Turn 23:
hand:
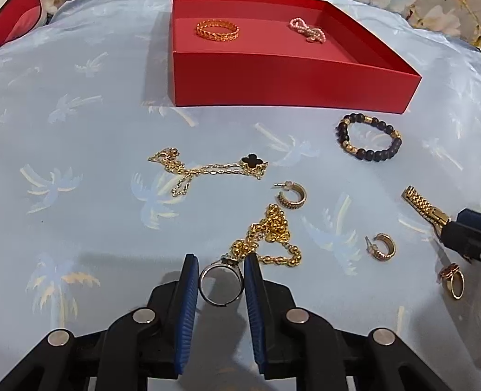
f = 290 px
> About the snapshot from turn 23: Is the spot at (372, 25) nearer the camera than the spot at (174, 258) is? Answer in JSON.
{"estimate": false}
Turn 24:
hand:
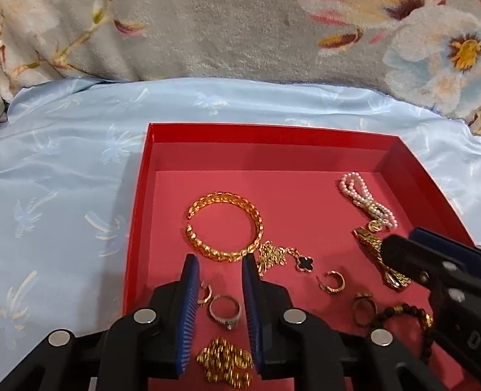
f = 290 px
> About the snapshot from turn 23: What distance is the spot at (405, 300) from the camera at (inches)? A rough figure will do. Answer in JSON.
{"estimate_in": 5}
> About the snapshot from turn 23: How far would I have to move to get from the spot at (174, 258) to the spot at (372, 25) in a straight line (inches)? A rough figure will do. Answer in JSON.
{"estimate_in": 20}
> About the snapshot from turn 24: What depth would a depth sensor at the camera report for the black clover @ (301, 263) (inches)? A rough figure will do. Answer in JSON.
{"estimate_in": 8}
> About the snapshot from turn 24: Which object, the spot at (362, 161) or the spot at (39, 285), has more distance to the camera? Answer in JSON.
{"estimate": "spot at (362, 161)"}
